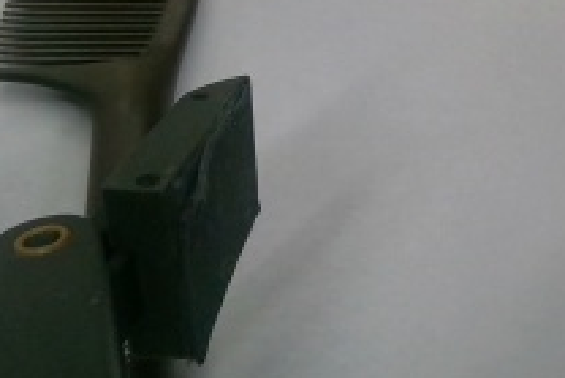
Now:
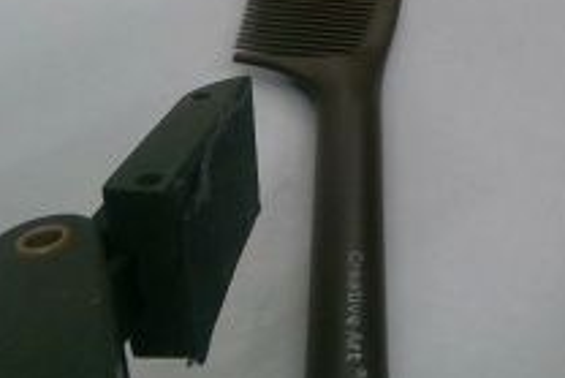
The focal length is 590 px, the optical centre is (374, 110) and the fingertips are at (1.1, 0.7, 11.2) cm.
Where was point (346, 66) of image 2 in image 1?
[129, 71]
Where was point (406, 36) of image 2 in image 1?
[208, 28]
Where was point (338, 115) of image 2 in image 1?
[115, 130]
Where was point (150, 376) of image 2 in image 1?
out of view
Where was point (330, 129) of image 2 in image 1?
[105, 146]
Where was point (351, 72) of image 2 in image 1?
[135, 77]
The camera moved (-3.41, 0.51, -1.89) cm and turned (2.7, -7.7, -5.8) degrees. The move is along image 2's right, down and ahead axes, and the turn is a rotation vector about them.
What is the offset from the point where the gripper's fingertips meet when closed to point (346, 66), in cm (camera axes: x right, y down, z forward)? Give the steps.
Match in image 1: (129, 71)
Lens distortion: small
Corrected for the turn = (129, 71) rotated by (-2.7, 7.7, 5.8) degrees = (221, 80)
Shift in x = 221 - 346 = -125 px
Pixels from centre = 221 - 374 = -153 px
Depth = (focal length × move right - pixels from centre × move ahead) / shift = (590 × (-3.41) - (-153) × (-1.89)) / (-125) = (-2011.9 - 289.17) / (-125) = -2301.07 / (-125) = 18.4 cm
Right of the camera = (x - centre x) × depth / focal length = (346 - 374) × 18.4 / 590 = -0.9 cm
Down from the camera = (y - centre y) × depth / focal length = (66 - 110) × 18.4 / 590 = -1.4 cm
From the fingertips = (right, down, depth) - fingertips = (-0.9, -1.4, 18.4) - (1.1, 0.7, 11.2) = (-2.0, -2.1, 7.2) cm
If I closed now, would that point be between the fingertips? no
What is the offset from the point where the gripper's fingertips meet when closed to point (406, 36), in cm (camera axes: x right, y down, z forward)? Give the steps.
Match in image 1: (208, 28)
Lens distortion: small
Corrected for the turn = (208, 28) rotated by (-2.7, 7.7, 5.8) degrees = (299, 46)
Shift in x = 299 - 406 = -107 px
Pixels from centre = 299 - 374 = -75 px
Depth = (focal length × move right - pixels from centre × move ahead) / shift = (590 × (-3.41) - (-75) × (-1.89)) / (-107) = (-2011.9 - 141.75) / (-107) = -2153.65 / (-107) = 20.1 cm
Right of the camera = (x - centre x) × depth / focal length = (406 - 374) × 20.1 / 590 = 1.1 cm
Down from the camera = (y - centre y) × depth / focal length = (36 - 110) × 20.1 / 590 = -2.5 cm
From the fingertips = (right, down, depth) - fingertips = (1.1, -2.5, 20.1) - (1.1, 0.7, 11.2) = (0.0, -3.2, 8.9) cm
If I closed now, would that point be between the fingertips? no
